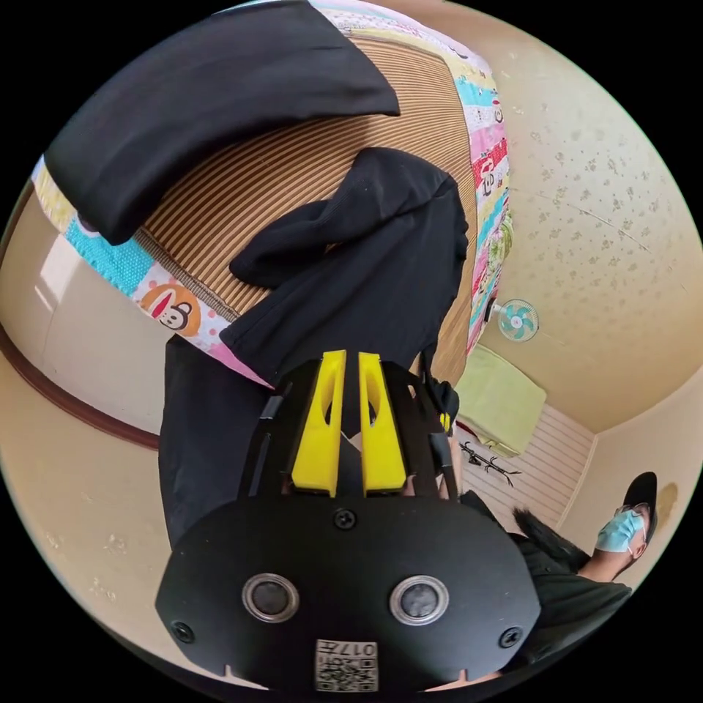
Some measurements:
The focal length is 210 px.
Operator: How far is it from the spot at (329, 294) over to the spot at (284, 310) (m)?
Robot: Measured point to point, the spot at (329, 294) and the spot at (284, 310) are 0.072 meters apart.
Operator: Say how far the spot at (258, 324) is from the spot at (318, 214). (in m)
Robot: The actual distance between the spot at (258, 324) and the spot at (318, 214) is close to 0.164 meters.
Operator: What's the depth to the spot at (284, 310) (m)?
Robot: The spot at (284, 310) appears at a camera distance of 0.264 meters.
Operator: Tell me how far into the scene the spot at (258, 324) sits, measured from the camera. (in m)
Robot: The photo places the spot at (258, 324) at a depth of 0.249 meters.
Operator: how far is it the spot at (272, 335) to the spot at (324, 246)
(in m)
Robot: The distance from the spot at (272, 335) to the spot at (324, 246) is 0.144 meters.
Operator: Distance of the spot at (329, 294) from the lens (m)?
Robot: The z-distance from the camera to the spot at (329, 294) is 0.294 meters.
